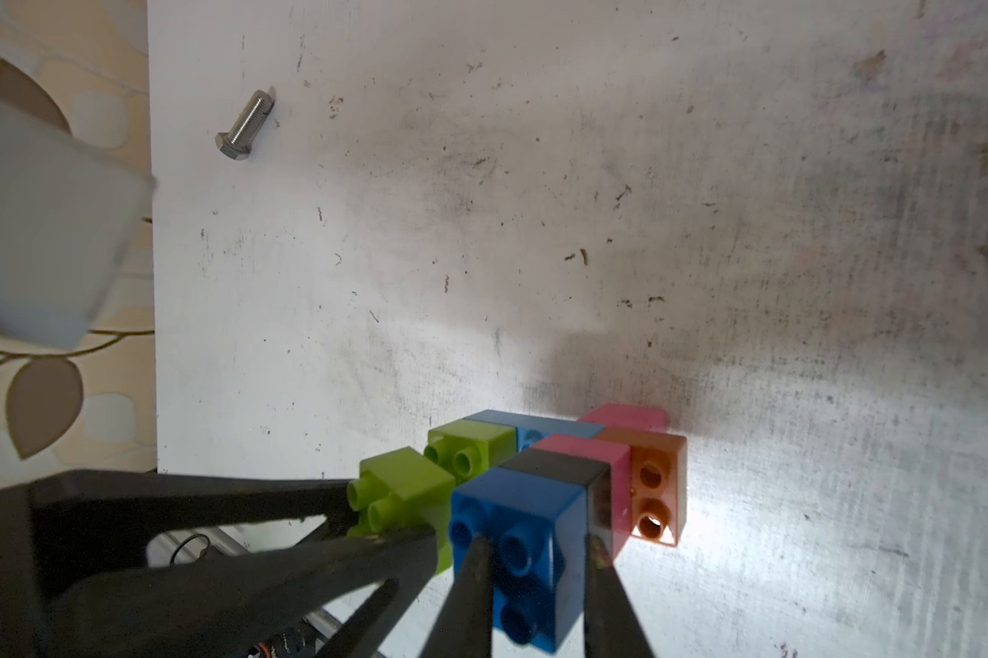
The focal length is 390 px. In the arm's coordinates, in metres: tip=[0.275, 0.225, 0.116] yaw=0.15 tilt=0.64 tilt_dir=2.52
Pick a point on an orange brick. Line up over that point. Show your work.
Orange brick: at (656, 449)
Where the gripper would land: (542, 563)
Gap right in the picture ≈ 0.015 m
Gap up in the picture ≈ 0.014 m
Picture right, in the arm's axes = (cos(yaw), sin(yaw)) = (cos(0.15), sin(0.15)) = (0.989, 0.149)
Picture up, in the arm's axes = (-sin(yaw), cos(yaw)) = (-0.149, 0.989)
Move = gap right × picture right + gap up × picture up = 0.015 × (0.989, 0.149) + 0.014 × (-0.149, 0.989) = (0.013, 0.016) m
Goal = tip + move = (0.275, 0.225) + (0.013, 0.016) = (0.288, 0.241) m
Length of the move = √(0.013² + 0.016²) = 0.021 m
Already lined up (within 0.02 m)? 0.021 ≥ 0.02, so no
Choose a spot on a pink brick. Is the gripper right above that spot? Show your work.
Pink brick: at (606, 451)
Where the gripper would land: (542, 563)
Gap right in the picture ≈ 0.001 m
Gap up in the picture ≈ 0.015 m
Picture right, in the arm's axes = (cos(yaw), sin(yaw)) = (cos(0.15), sin(0.15)) = (0.989, 0.149)
Picture up, in the arm's axes = (-sin(yaw), cos(yaw)) = (-0.149, 0.989)
Move = gap right × picture right + gap up × picture up = 0.001 × (0.989, 0.149) + 0.015 × (-0.149, 0.989) = (-0.001, 0.015) m
Goal = tip + move = (0.275, 0.225) + (-0.001, 0.015) = (0.274, 0.240) m
Length of the move = √((-0.001)² + 0.015²) = 0.015 m
Lined up (within 0.02 m)? 0.015 < 0.02, so yes
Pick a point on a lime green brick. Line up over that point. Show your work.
Lime green brick: at (400, 492)
Where the gripper would land: (542, 563)
Gap right in the picture ≈ -0.061 m
Gap up in the picture ≈ 0.001 m
Picture right, in the arm's axes = (cos(yaw), sin(yaw)) = (cos(0.15), sin(0.15)) = (0.989, 0.149)
Picture up, in the arm's axes = (-sin(yaw), cos(yaw)) = (-0.149, 0.989)
Move = gap right × picture right + gap up × picture up = -0.061 × (0.989, 0.149) + 0.001 × (-0.149, 0.989) = (-0.060, -0.008) m
Goal = tip + move = (0.275, 0.225) + (-0.060, -0.008) = (0.215, 0.217) m
Length of the move = √((-0.060)² + (-0.008)²) = 0.061 m
Already lined up (within 0.02 m)? 0.061 ≥ 0.02, so no
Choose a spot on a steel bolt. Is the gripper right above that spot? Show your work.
Steel bolt: at (234, 141)
Where the gripper would land: (542, 563)
Gap right in the picture ≈ -0.370 m
Gap up in the picture ≈ 0.210 m
Picture right, in the arm's axes = (cos(yaw), sin(yaw)) = (cos(0.15), sin(0.15)) = (0.989, 0.149)
Picture up, in the arm's axes = (-sin(yaw), cos(yaw)) = (-0.149, 0.989)
Move = gap right × picture right + gap up × picture up = -0.370 × (0.989, 0.149) + 0.210 × (-0.149, 0.989) = (-0.397, 0.153) m
Goal = tip + move = (0.275, 0.225) + (-0.397, 0.153) = (-0.122, 0.378) m
Length of the move = √((-0.397)² + 0.153²) = 0.425 m
Lined up (within 0.02 m)? 0.425 ≥ 0.02, so no
